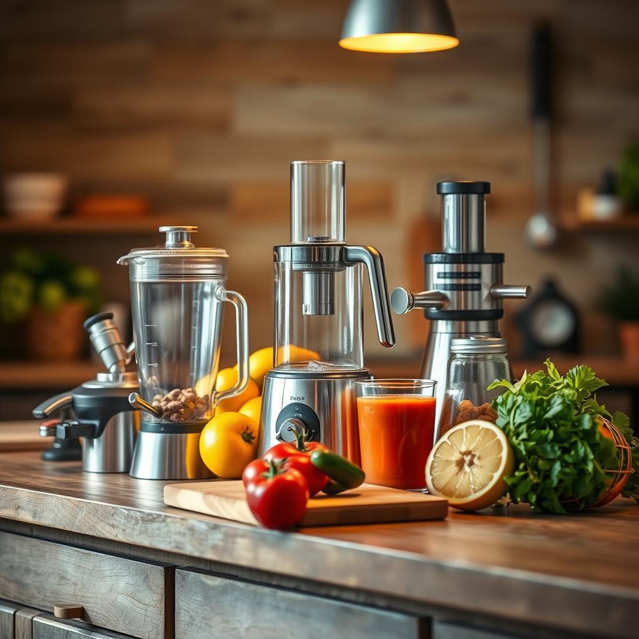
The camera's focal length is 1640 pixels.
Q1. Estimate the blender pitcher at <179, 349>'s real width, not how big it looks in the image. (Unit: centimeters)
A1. 13.2 centimeters

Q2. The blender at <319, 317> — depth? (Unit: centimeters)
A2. 189.8 centimeters

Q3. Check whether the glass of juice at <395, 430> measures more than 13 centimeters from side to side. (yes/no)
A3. no

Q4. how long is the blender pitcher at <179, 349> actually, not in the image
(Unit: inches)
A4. 11.7 inches

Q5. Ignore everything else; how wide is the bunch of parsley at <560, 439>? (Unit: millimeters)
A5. 142 millimeters

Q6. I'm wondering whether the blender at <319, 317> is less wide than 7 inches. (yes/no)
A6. yes

